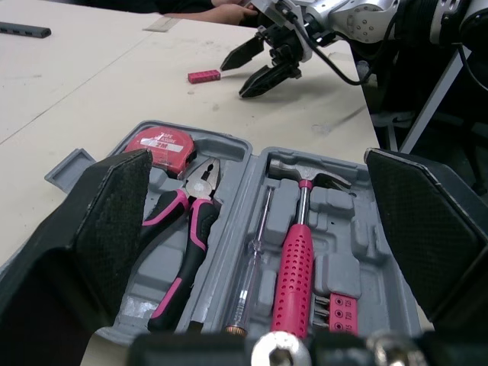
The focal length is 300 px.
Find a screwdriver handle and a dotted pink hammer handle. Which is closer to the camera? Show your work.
Screwdriver handle: at (203, 213), depth ≈ 22.0 cm
Dotted pink hammer handle: at (293, 286), depth ≈ 18.4 cm
Compare the depths: 18.4 < 22.0
Closer to the camera: dotted pink hammer handle
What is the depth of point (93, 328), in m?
0.07
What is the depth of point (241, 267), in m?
0.20
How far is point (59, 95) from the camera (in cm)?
39.1
